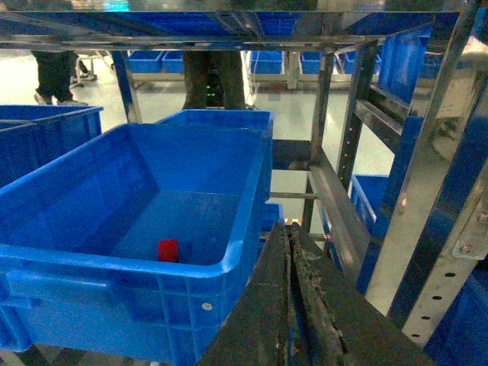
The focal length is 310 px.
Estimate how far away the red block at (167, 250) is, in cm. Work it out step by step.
Physical size: about 3.1 cm
Edges: (158, 250), (178, 250)
Apparent size = 178 - 158 = 20 px
Depth = focal length * physical size / apparent size = 310 * 3.1 / 20 = 48.0 cm
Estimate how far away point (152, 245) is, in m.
0.562
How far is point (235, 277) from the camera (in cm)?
29.3
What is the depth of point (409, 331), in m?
0.478
